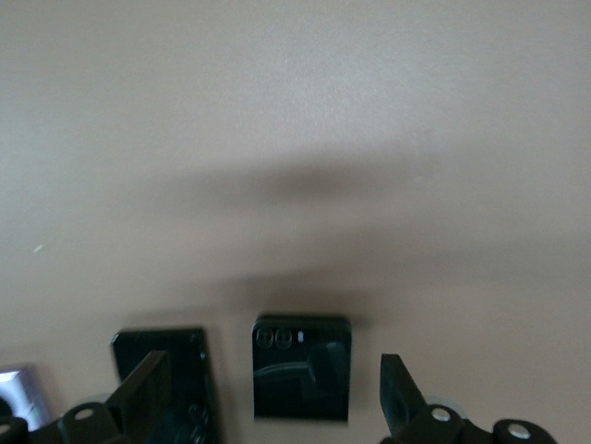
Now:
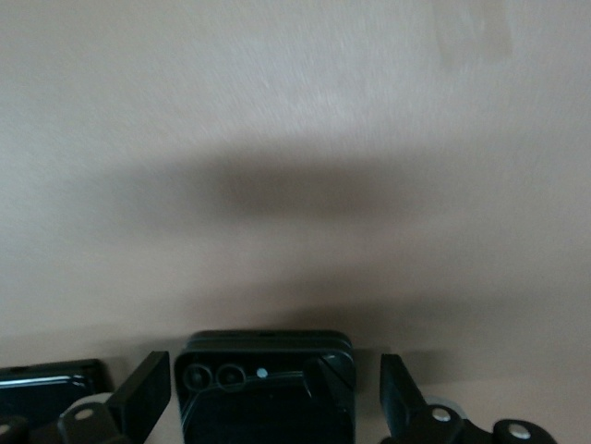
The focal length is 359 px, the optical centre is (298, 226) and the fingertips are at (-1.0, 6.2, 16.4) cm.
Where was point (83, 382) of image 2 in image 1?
[196, 341]
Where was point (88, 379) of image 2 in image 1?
[198, 339]
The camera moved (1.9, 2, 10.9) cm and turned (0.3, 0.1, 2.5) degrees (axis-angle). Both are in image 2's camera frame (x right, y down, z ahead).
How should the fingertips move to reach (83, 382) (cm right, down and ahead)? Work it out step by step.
Same point in image 1: (196, 341)
Lens distortion: small
Corrected for the turn = (196, 341) rotated by (-0.3, -0.1, -2.5) degrees = (200, 347)
Shift in x = 200 - 83 = 117 px
Pixels from centre = 200 - 298 = -98 px
Depth = (focal length * move right - pixels from centre * move ahead) / shift = (359 * 1.9 - (-98) * 10.9) / 117 = (682.1 - (-1068.2)) / 117 = 1750.3 / 117 = 15.0 cm
Right of the camera = (x - centre x) * depth / focal length = (83 - 298) * 15.0 / 359 = -9.0 cm
Down from the camera = (y - centre y) * depth / focal length = (382 - 226) * 15.0 / 359 = 6.5 cm
From the fingertips = (right, down, depth) - fingertips = (-9.0, 6.5, 15.0) - (-1.0, 6.2, 16.4) = (-8.0, 0.3, -1.4) cm
Between the fingers? no
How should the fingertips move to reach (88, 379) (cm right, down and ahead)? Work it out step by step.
Same point in image 1: (198, 339)
Lens distortion: small
Corrected for the turn = (198, 339) rotated by (-0.3, -0.1, -2.5) degrees = (202, 345)
Shift in x = 202 - 88 = 114 px
Pixels from centre = 202 - 298 = -96 px
Depth = (focal length * move right - pixels from centre * move ahead) / shift = (359 * 1.9 - (-96) * 10.9) / 114 = (682.1 - (-1046.4)) / 114 = 1728.5 / 114 = 15.2 cm
Right of the camera ≈ -9.0 cm
Down from the camera ≈ 6.6 cm
From the fingertips = (right, down, depth) - fingertips = (-9.0, 6.6, 15.2) - (-1.0, 6.2, 16.4) = (-8.0, 0.4, -1.2) cm
Between the fingers? no
